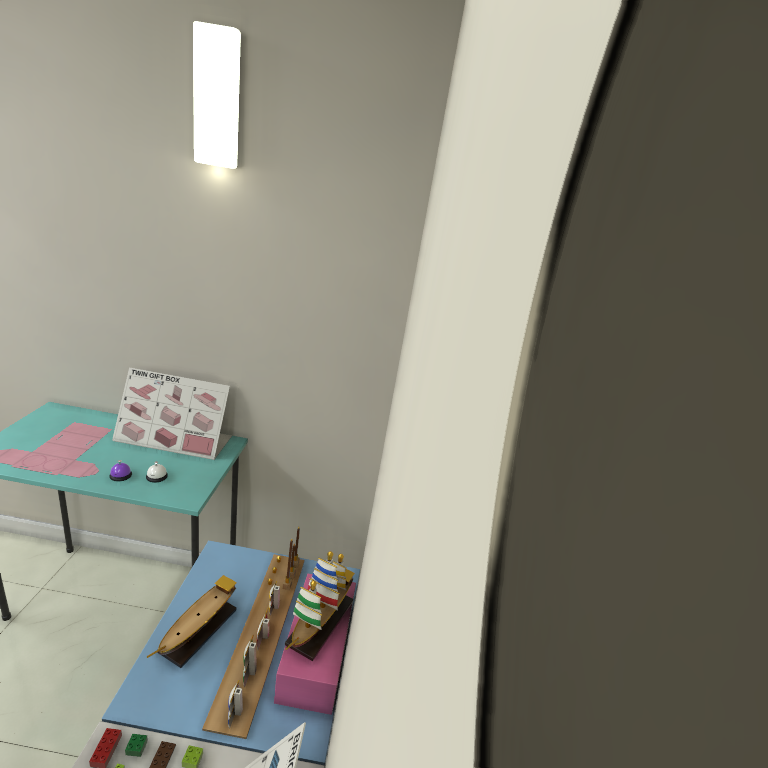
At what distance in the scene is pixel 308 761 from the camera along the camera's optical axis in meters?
1.059

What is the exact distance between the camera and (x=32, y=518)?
245.8cm

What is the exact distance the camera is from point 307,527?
231.6cm

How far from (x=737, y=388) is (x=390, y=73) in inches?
64.27

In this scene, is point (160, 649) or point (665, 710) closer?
point (665, 710)

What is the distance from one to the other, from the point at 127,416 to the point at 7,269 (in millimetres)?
737

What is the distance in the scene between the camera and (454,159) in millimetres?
118

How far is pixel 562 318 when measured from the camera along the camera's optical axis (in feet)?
1.710

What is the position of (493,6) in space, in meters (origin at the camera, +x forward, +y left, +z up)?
(0.075, -0.017, 0.058)

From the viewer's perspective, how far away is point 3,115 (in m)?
1.691

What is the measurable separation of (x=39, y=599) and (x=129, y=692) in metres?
1.454

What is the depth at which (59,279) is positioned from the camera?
1.920m

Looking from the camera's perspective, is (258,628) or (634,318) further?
(258,628)

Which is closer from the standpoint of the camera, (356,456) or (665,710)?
(665,710)

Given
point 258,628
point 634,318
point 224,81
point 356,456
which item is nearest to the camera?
point 634,318

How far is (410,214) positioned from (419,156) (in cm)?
18.5

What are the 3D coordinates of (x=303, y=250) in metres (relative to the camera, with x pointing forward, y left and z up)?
(1.785, 0.295, 0.489)

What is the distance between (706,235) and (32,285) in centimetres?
231.4

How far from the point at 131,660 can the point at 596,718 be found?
7.415 feet

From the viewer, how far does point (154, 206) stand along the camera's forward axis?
1.770 meters

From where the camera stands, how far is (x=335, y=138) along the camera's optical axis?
1624mm

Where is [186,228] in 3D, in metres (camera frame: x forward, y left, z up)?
(1.792, 0.726, 0.572)

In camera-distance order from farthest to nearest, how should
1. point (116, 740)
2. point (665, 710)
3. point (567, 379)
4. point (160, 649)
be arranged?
point (160, 649) > point (116, 740) > point (567, 379) > point (665, 710)
